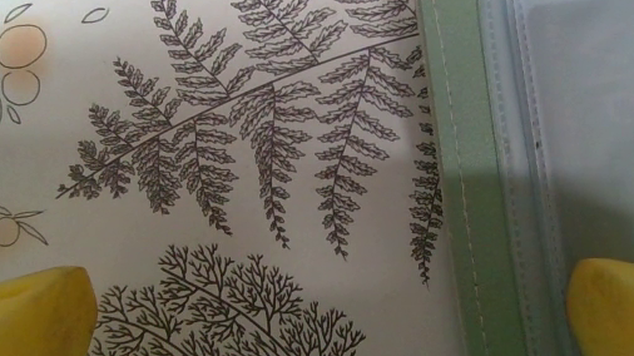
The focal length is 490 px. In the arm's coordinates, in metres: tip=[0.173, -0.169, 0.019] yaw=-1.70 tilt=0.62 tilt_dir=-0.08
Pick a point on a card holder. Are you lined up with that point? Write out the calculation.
Card holder: pixel (461, 182)
Where the gripper would land if lowered vertically: (336, 276)
Gap right in the picture ~ 0.026 m
Gap up in the picture ~ 0.019 m
Picture right, in the arm's axes = (cos(yaw), sin(yaw)) = (cos(-1.70), sin(-1.70)) = (-0.129, -0.992)
Picture up, in the arm's axes = (-sin(yaw), cos(yaw)) = (0.992, -0.129)
Move = gap right * picture right + gap up * picture up = 0.026 * (-0.129, -0.992) + 0.019 * (0.992, -0.129) = (0.015, -0.028) m
New position = tip + move = (0.173, -0.169) + (0.015, -0.028) = (0.188, -0.197) m
Distance to move = sqrt(0.015**2 + (-0.028)**2) = 0.032 m
Lined up (within 0.02 m)? 0.032 >= 0.02, so no
